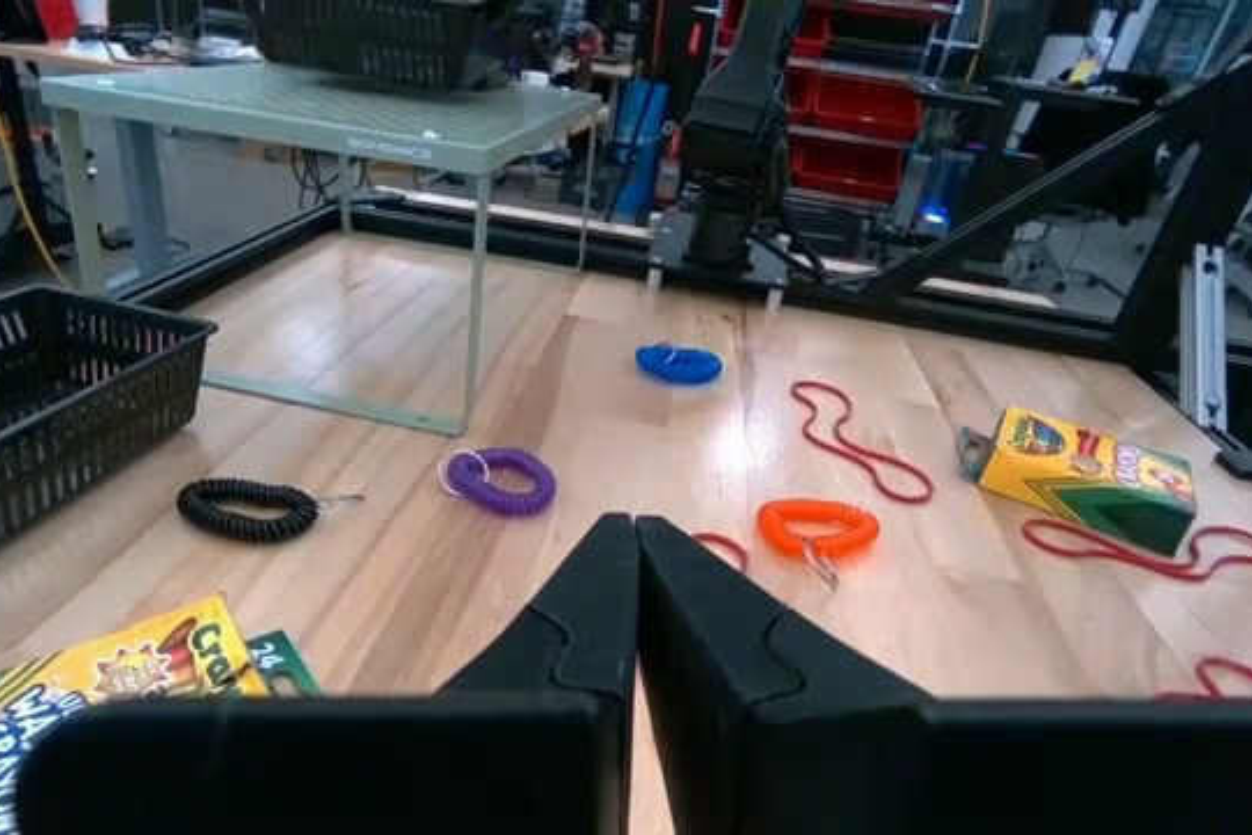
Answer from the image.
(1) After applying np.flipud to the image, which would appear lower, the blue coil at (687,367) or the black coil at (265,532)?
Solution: the blue coil
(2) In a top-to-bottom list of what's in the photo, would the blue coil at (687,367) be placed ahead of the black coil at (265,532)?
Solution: yes
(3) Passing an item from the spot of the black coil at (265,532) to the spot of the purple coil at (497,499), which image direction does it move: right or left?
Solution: right
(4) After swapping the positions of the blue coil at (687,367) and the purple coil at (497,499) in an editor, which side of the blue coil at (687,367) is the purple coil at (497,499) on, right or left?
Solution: right
